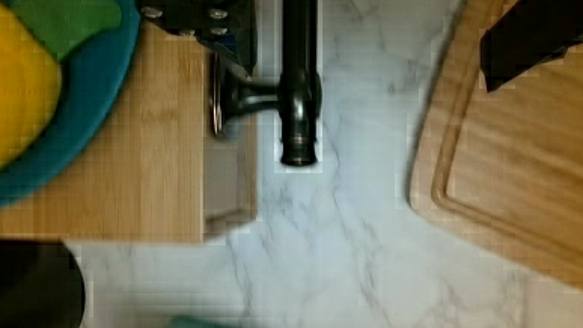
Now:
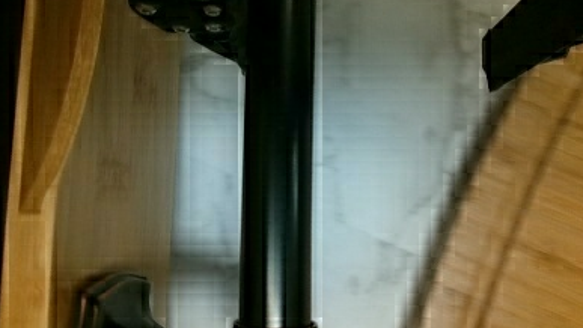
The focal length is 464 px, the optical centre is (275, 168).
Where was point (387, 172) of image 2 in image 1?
[413, 18]
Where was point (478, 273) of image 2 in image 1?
[465, 72]
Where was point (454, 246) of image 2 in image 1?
[451, 56]
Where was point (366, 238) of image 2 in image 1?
[399, 61]
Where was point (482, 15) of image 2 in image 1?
out of view
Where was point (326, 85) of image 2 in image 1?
out of view
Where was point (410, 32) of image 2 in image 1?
out of view
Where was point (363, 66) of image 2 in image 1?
out of view
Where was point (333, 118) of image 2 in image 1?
out of view
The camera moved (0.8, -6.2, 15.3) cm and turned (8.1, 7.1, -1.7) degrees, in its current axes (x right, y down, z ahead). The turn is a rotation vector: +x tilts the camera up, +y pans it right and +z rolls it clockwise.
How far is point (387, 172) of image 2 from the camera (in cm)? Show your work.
Same point in image 1: (413, 18)
Lens distortion: small
With the camera's turn undone = (413, 18) rotated by (-8.1, -7.1, 1.7) degrees = (352, 94)
Parallax in y = 94 - 172 = -78 px
Pixels from centre = 94 - 168 = -74 px
Depth = (focal length * move down - pixels from centre * move ahead) / parallax = (464 * (-6.2) - (-74) * 15.3) / (-78) = (-2876.8 - (-1132.2)) / (-78) = -1744.6 / (-78) = 22.4 cm
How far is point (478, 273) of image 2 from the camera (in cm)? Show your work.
Same point in image 1: (465, 72)
Lens distortion: small
With the camera's turn undone = (465, 72) rotated by (-8.1, -7.1, 1.7) degrees = (400, 146)
Parallax in y = 146 - 273 = -127 px
Pixels from centre = 146 - 168 = -22 px
Depth = (focal length * move down - pixels from centre * move ahead) / parallax = (464 * (-6.2) - (-22) * 15.3) / (-127) = (-2876.8 - (-336.6)) / (-127) = -2540.2 / (-127) = 20.0 cm
